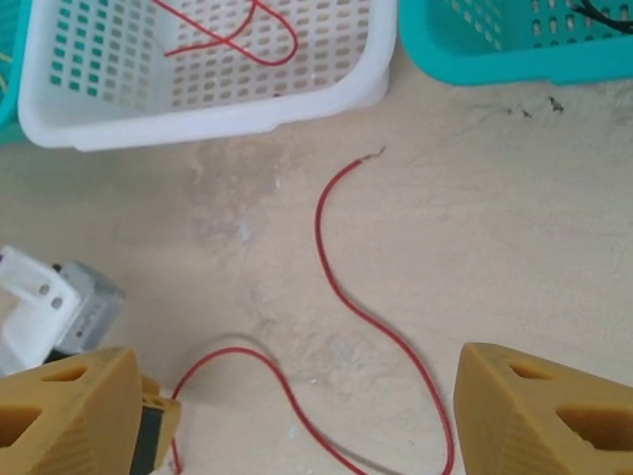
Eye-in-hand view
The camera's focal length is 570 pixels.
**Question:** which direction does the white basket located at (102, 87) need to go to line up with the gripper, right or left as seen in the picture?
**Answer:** right

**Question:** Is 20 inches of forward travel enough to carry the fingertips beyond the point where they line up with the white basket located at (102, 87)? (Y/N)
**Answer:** Y

